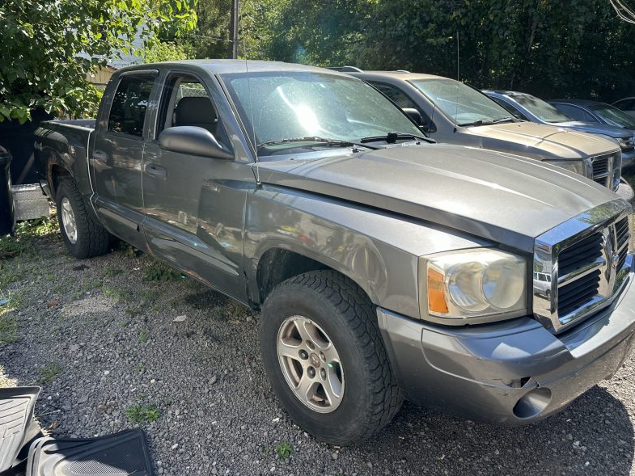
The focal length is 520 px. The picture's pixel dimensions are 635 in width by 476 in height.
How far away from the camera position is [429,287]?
2.02 metres

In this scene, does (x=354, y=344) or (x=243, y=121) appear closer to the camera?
(x=354, y=344)

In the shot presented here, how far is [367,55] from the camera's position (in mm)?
14720

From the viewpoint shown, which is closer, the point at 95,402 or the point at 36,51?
the point at 95,402

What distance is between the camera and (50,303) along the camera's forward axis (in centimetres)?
424

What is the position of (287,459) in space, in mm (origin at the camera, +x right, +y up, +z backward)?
(-146, -1084, -2521)

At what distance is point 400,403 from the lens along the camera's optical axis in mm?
2373

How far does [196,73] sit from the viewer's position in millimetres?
3371

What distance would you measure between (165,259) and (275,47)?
22952 millimetres

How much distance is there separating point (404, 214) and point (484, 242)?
366mm

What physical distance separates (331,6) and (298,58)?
16.8 feet

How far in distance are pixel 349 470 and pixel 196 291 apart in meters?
2.38

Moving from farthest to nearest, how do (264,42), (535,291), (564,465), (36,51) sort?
(264,42)
(36,51)
(564,465)
(535,291)

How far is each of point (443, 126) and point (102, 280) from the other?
3.77 meters

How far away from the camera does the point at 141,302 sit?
167 inches

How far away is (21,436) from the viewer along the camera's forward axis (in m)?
2.52

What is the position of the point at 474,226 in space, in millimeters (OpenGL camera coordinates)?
(650, 47, -2133)

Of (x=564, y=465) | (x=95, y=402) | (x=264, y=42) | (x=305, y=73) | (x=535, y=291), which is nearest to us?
(x=535, y=291)

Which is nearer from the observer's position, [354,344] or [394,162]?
[354,344]

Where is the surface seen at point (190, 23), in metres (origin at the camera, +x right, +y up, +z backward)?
(-1.87, 3.16, -7.60)

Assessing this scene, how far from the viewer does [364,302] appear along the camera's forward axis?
7.67 ft

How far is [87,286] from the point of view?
456cm

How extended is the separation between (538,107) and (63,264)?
7.01m
